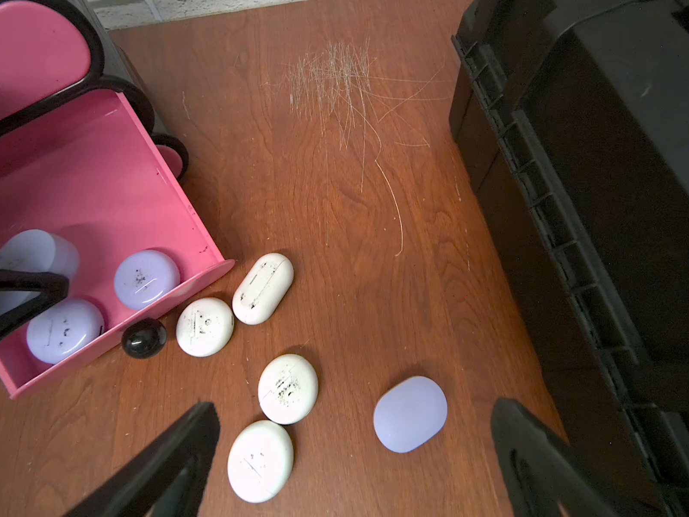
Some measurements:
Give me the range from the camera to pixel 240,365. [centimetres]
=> about 27.0 cm
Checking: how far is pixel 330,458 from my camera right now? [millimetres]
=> about 238 mm
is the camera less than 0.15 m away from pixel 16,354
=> no
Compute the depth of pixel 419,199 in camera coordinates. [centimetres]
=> about 32.1 cm
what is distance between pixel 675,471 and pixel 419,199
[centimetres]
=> about 25.6 cm
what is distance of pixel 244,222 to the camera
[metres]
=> about 0.326 m
